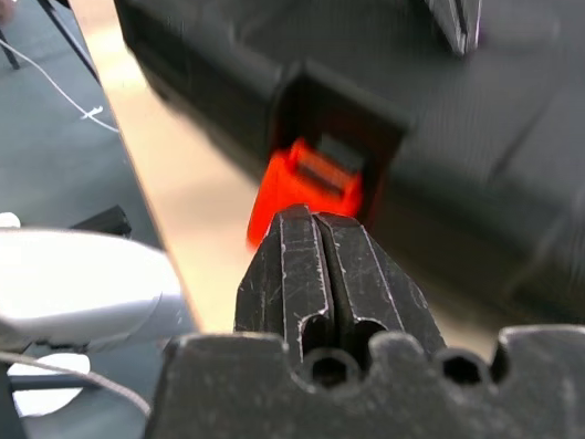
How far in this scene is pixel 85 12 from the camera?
0.260 m

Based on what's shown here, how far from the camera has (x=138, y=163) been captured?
199 millimetres

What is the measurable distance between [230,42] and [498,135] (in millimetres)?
82

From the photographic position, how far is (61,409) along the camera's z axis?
0.876 meters

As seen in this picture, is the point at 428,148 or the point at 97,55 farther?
the point at 97,55

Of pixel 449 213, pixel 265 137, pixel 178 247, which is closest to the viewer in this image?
pixel 449 213

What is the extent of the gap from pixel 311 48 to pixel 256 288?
0.088 meters

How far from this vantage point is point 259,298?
0.067 meters

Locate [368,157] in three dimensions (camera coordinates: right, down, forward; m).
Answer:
(0.022, -0.018, 0.127)

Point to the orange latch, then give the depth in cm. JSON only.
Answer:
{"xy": [309, 184], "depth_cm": 13.5}

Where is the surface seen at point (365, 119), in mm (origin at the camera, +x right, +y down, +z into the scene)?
(20, -28, 122)

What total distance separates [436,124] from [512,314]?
5.7 centimetres

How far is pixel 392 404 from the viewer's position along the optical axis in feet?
0.158

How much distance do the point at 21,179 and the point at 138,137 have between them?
1160mm

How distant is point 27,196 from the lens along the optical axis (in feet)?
3.716

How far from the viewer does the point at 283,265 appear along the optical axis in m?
0.070

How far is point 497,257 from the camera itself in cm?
11.2

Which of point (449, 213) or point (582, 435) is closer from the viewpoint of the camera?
point (582, 435)
